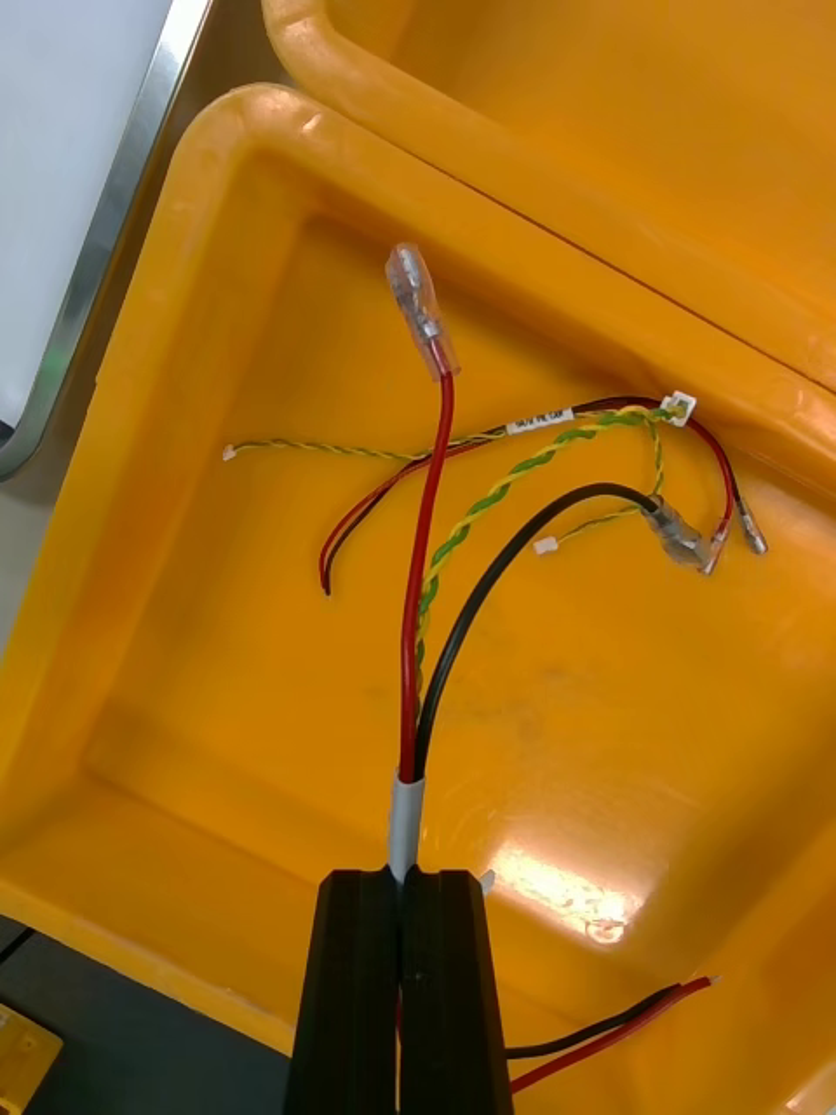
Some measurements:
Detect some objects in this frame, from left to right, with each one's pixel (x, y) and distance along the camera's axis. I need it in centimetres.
- yellow plastic bin: [638, 748]; 28.6 cm
- yellow plastic bin: [685, 147]; 22.1 cm

